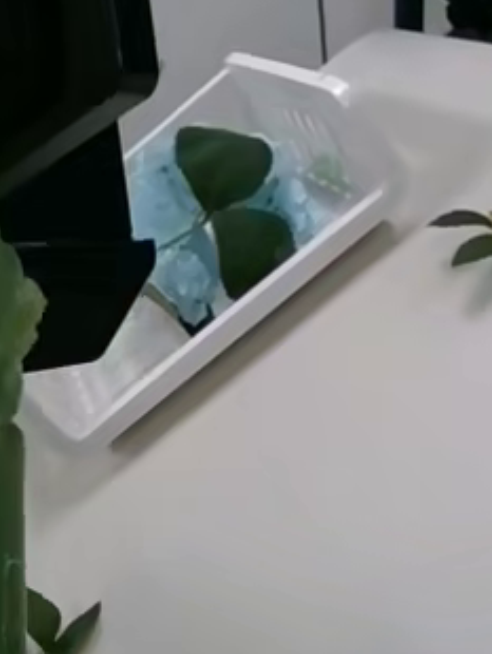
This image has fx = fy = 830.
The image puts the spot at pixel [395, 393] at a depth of 569mm.
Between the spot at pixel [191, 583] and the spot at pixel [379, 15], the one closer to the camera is the spot at pixel [191, 583].
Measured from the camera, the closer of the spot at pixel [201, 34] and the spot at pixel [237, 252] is the spot at pixel [237, 252].
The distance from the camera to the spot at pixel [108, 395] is 751mm.
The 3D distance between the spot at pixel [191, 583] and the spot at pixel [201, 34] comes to 2002mm.
